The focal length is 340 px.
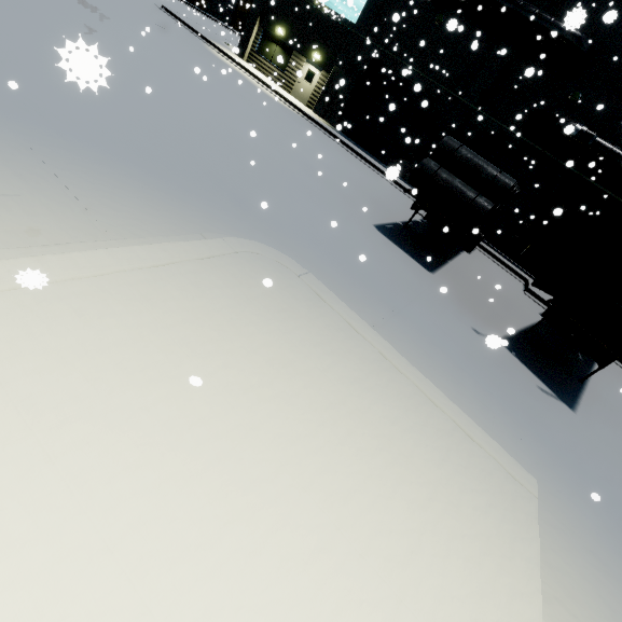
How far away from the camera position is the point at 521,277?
1740 cm

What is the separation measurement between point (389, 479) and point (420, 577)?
0.77m

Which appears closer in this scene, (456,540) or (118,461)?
(118,461)

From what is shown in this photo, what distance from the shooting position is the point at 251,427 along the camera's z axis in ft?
9.81

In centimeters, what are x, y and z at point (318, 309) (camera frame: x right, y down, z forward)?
(11, -2, 497)

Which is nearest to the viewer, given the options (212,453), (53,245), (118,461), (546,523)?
(118,461)

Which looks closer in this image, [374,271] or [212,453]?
[212,453]

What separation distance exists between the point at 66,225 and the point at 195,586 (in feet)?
12.9

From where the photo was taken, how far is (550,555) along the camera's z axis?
13.7ft

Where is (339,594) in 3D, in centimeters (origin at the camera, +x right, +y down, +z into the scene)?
(19, 194, 240)

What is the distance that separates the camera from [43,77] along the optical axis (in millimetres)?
6553

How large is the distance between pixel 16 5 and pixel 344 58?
57.6ft

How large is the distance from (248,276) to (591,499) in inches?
251

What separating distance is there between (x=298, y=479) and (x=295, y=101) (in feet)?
81.1

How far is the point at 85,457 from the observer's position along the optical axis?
2199 mm

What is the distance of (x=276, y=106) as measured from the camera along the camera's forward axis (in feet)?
61.3

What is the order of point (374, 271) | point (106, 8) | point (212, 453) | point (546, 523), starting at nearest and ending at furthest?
point (212, 453)
point (546, 523)
point (374, 271)
point (106, 8)

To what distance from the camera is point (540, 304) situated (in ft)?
49.9

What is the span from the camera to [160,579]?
1.97 meters

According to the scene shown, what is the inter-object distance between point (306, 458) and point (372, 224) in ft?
29.7

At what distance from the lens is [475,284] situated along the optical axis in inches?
480

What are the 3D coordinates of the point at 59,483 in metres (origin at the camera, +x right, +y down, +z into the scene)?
(-1.49, 1.02, 2.04)

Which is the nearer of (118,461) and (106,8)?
(118,461)
